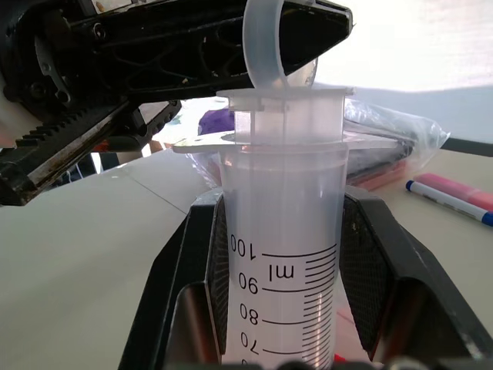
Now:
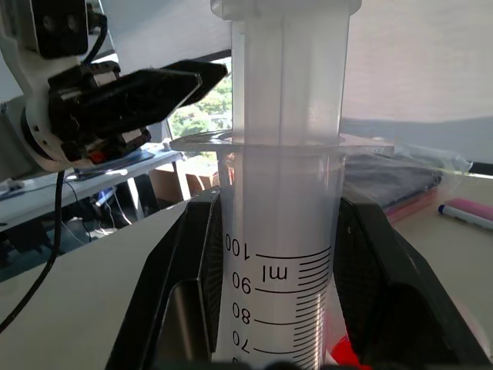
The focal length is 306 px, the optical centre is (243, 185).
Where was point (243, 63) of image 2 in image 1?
moved
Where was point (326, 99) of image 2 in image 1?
moved
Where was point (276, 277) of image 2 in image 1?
moved
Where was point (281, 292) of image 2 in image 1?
moved
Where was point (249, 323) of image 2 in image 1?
moved
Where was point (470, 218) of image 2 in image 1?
[440, 197]
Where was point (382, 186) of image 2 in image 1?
hidden
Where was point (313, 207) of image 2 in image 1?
moved
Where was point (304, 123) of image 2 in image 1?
moved
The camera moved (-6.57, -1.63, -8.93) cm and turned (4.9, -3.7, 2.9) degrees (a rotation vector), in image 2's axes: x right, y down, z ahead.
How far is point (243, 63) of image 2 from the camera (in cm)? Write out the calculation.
Same point in image 1: it moved, so can't triangulate
Depth ≈ 7.4 cm
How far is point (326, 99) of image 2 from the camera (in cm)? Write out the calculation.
Same point in image 1: it moved, so can't triangulate
Depth ≈ 7.3 cm
